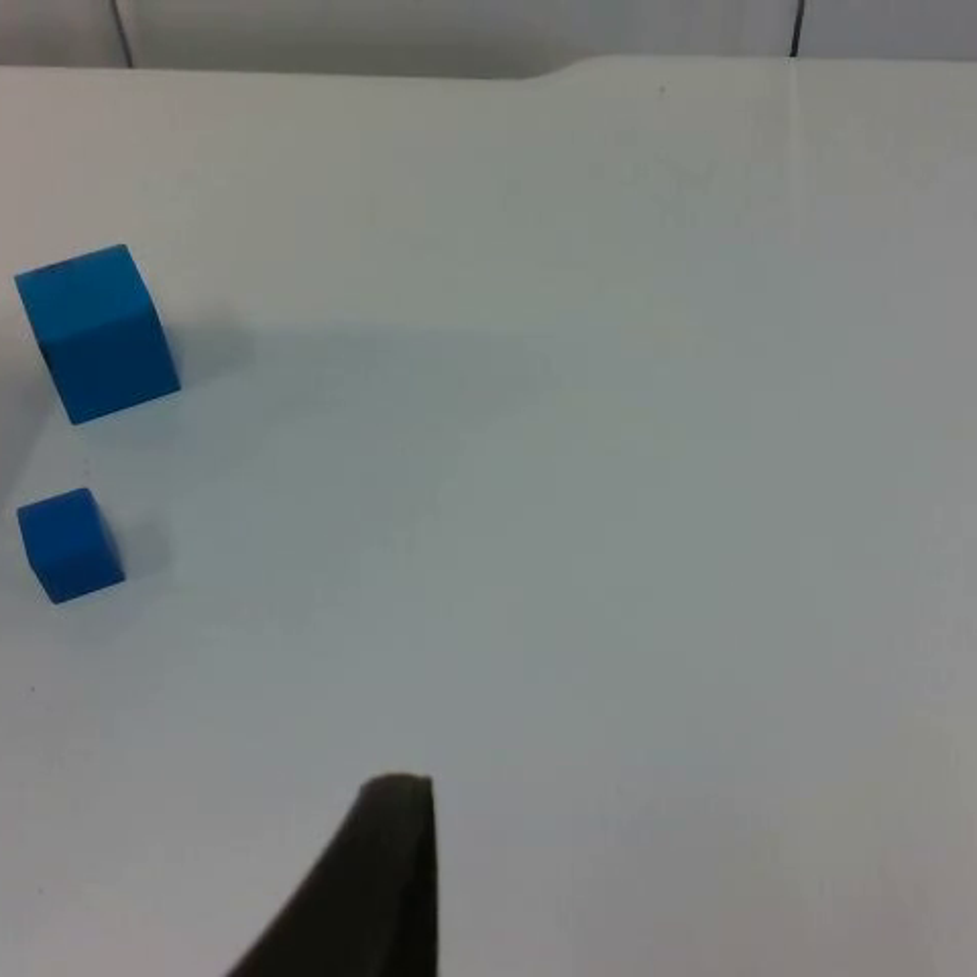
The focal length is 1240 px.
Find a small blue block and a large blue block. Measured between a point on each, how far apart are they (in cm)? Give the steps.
Small blue block: pixel (70, 542), depth: about 46.9 cm
Large blue block: pixel (96, 332), depth: about 51.3 cm
Offset across the image: about 8.6 cm
Depth offset = 51.3 - 46.9 = 4.4 cm
Straight-line distance = sqrt(offset across the image^2 + depth offset^2) = sqrt(8.6^2 + 4.4^2) = 9.7 cm
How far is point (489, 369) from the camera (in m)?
0.557
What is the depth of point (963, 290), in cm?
57.9
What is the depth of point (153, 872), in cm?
41.1
